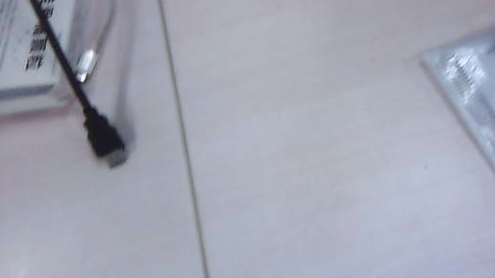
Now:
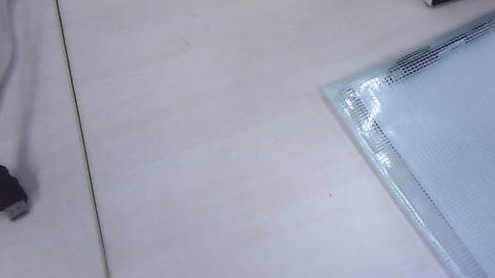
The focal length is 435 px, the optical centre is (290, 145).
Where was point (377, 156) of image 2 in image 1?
[481, 129]
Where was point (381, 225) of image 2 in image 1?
[481, 203]
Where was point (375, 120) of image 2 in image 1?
[480, 91]
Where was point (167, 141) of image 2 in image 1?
[257, 101]
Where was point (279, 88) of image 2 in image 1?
[373, 52]
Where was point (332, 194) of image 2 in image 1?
[427, 166]
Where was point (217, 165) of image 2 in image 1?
[307, 128]
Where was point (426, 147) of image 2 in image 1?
out of view
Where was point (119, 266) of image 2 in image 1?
[209, 220]
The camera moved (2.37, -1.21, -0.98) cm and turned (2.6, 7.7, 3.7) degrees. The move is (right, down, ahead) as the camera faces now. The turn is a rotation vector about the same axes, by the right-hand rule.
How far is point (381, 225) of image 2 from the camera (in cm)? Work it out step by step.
Match in image 1: (481, 203)
Lens distortion: small
Corrected for the turn = (481, 203) rotated by (-2.6, -7.7, -3.7) degrees = (420, 210)
Disparity in x = 420 − 381 = 39 px
Pixels from centre = 420 − 290 = 130 px
Depth = (focal length × move right − pixels from centre × move ahead) ÷ disparity = (435 × 2.37 − 130 × (-0.98)) ÷ 39 = (1030.95 − (-127.4)) ÷ 39 = 1158.35 ÷ 39 = 29.7 cm
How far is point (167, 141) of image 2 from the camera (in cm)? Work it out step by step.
Match in image 1: (257, 101)
Lens distortion: small
Corrected for the turn = (257, 101) rotated by (-2.6, -7.7, -3.7) degrees = (195, 124)
Disparity in x = 195 − 167 = 28 px
Pixels from centre = 195 − 290 = -95 px
Depth = (focal length × move right − pixels from centre × move ahead) ÷ disparity = (435 × 2.37 − (-95) × (-0.98)) ÷ 28 = (1030.95 − 93.1) ÷ 28 = 937.85 ÷ 28 = 33.5 cm
